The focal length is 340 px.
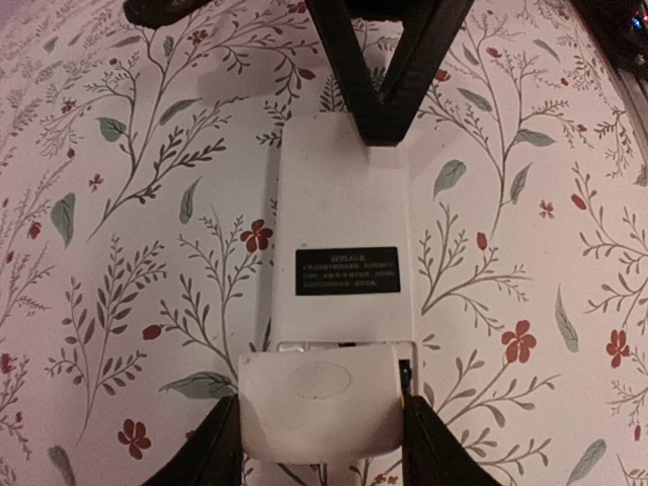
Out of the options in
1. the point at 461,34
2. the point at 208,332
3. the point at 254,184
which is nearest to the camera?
the point at 208,332

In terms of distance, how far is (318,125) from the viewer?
5.73 inches

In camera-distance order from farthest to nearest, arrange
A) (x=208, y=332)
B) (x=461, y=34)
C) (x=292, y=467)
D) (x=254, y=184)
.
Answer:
(x=461, y=34) > (x=254, y=184) > (x=208, y=332) > (x=292, y=467)

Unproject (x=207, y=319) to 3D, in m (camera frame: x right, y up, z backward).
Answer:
(-0.047, -0.034, -0.134)

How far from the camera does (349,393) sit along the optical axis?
9.2 cm

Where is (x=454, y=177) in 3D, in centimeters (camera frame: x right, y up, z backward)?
(6.4, 2.9, -15.6)

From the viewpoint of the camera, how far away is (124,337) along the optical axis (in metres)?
0.131

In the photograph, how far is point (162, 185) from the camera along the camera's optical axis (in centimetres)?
15.9

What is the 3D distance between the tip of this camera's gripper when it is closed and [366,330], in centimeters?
3.4

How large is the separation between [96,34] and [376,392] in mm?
333

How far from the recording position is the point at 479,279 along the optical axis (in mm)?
138

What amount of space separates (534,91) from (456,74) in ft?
0.182

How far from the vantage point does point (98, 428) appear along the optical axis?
0.115 m

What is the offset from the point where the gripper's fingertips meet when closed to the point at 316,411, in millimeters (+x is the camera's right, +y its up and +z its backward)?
(-2, 3, 2)

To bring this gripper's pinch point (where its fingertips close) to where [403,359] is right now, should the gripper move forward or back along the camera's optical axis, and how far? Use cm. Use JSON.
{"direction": "forward", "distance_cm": 1.9}

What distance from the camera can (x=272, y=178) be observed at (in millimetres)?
158

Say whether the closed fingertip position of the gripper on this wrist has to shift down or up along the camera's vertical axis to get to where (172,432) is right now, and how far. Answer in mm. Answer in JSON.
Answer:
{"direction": "down", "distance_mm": 27}

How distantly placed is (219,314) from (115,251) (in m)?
0.063

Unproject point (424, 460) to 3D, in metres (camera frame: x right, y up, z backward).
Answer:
(0.022, -0.048, -0.061)

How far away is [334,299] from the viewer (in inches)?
4.67

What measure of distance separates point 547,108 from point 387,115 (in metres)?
0.141

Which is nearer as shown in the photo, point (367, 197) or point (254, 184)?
point (367, 197)

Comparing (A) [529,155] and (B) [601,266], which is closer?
(B) [601,266]

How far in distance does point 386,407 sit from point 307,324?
0.130 feet

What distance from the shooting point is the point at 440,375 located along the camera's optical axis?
4.87 inches
